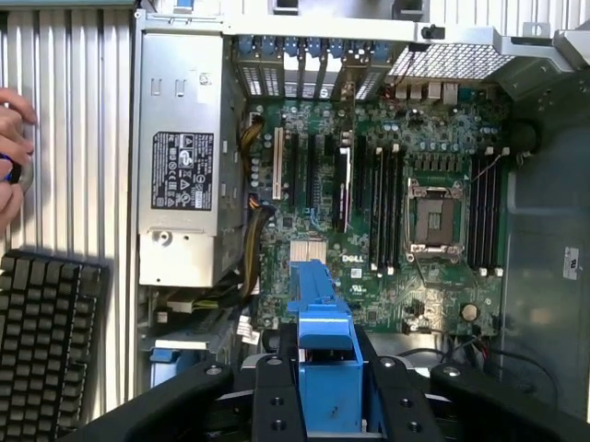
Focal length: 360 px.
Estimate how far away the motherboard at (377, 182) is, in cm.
45.2
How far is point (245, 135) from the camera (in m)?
0.38
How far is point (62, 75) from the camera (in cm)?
46.6
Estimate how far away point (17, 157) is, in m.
0.44
